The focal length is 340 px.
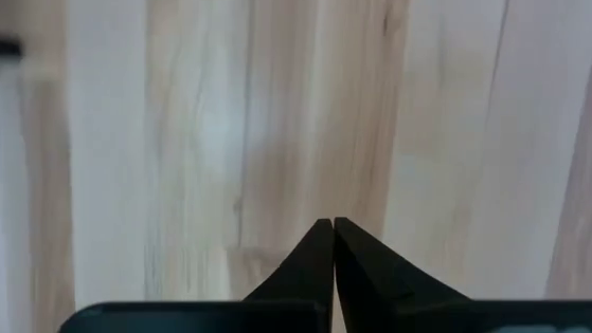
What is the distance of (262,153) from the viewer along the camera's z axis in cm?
18.1

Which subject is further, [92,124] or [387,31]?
[92,124]

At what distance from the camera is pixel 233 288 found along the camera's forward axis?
0.634ft

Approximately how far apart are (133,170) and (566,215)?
0.748 ft

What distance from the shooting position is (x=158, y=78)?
0.18 m

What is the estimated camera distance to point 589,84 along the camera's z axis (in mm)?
161

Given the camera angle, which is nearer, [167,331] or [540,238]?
[167,331]

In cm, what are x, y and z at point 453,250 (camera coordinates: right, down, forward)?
(8.3, 4.4, 17.8)

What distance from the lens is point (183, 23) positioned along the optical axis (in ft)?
0.58

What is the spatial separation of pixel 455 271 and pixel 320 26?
0.474 ft

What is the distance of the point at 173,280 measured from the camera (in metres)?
0.20

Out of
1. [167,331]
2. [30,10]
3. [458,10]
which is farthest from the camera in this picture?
[30,10]

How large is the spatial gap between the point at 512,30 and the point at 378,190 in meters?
0.10

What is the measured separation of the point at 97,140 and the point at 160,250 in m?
0.07

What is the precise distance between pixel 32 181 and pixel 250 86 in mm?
139

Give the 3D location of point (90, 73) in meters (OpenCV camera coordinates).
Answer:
(-0.110, -0.050, 0.185)

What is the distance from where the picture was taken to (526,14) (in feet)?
0.52

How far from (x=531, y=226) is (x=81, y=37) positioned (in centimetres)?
25.5

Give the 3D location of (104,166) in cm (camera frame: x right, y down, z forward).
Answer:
(-10.7, 0.0, 19.1)

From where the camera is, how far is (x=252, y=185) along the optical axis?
0.604ft

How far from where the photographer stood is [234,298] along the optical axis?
19.4cm

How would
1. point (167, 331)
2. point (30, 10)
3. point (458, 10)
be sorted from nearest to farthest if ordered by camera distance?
point (167, 331) < point (458, 10) < point (30, 10)

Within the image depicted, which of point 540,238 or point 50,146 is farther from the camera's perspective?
point 50,146
